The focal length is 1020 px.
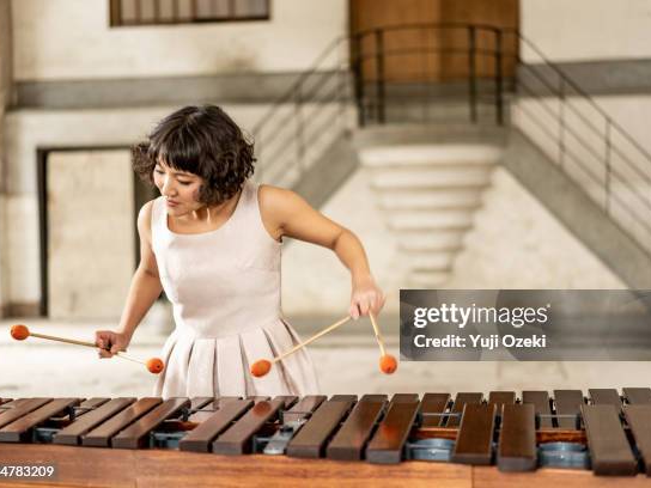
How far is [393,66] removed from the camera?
9.48 meters

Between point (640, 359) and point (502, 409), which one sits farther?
point (640, 359)

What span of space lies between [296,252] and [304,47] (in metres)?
2.02

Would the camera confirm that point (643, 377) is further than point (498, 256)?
No

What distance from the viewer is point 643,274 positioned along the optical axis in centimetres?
781

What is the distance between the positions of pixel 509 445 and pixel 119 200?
8.13m

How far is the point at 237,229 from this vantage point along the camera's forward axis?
2.50m

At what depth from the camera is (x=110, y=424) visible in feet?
7.13

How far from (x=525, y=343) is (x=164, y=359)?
3.71 feet

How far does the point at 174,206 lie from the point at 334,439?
705 millimetres

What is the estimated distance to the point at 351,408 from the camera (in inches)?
89.9

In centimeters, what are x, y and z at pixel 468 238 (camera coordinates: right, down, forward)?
(117, -4, 834)

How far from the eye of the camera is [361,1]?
30.9 ft

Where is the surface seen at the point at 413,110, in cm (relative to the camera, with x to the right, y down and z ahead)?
(78, -118, 903)

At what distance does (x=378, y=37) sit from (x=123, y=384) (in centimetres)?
381

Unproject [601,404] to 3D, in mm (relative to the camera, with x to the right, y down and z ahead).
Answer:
(606, 354, 2229)

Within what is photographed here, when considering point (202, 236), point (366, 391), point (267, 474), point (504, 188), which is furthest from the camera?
point (504, 188)

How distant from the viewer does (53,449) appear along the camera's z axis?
2.13 metres

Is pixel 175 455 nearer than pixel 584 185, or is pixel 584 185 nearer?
pixel 175 455

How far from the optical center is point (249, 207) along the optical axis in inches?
99.1

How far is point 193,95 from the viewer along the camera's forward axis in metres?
9.50

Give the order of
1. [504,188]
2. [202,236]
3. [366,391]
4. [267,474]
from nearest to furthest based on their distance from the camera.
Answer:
[267,474]
[202,236]
[366,391]
[504,188]

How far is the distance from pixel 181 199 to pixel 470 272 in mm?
6245
